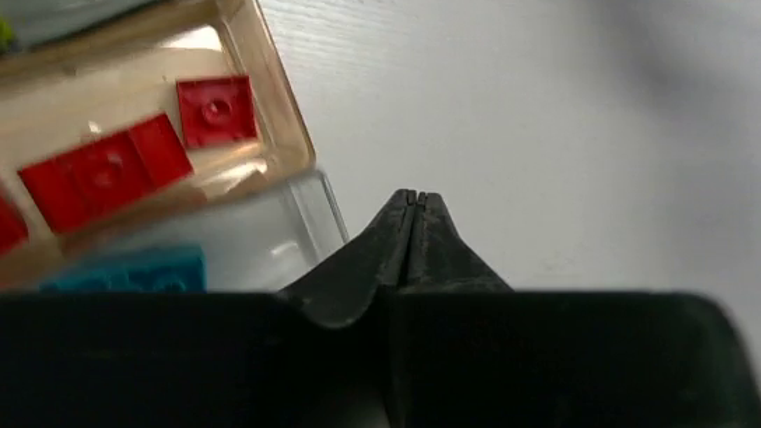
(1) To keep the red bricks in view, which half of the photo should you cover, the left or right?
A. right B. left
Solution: A
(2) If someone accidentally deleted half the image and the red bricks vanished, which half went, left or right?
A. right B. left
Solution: B
